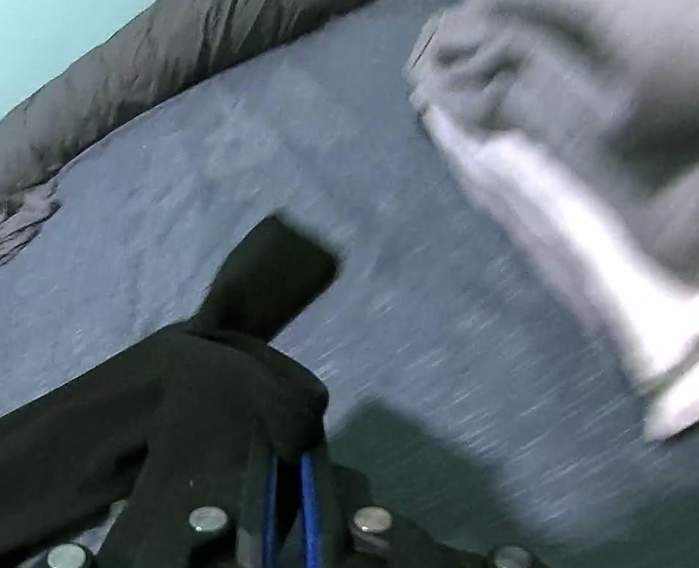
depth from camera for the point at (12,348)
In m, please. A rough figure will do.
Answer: 0.45 m.
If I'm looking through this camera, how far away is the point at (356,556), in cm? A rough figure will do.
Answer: 7 cm.
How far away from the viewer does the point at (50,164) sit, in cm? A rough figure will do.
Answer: 78 cm.
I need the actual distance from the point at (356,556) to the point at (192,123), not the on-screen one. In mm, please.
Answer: 780 mm.
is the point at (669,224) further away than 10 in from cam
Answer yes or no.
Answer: No.
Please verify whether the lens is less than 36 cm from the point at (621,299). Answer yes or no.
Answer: Yes.
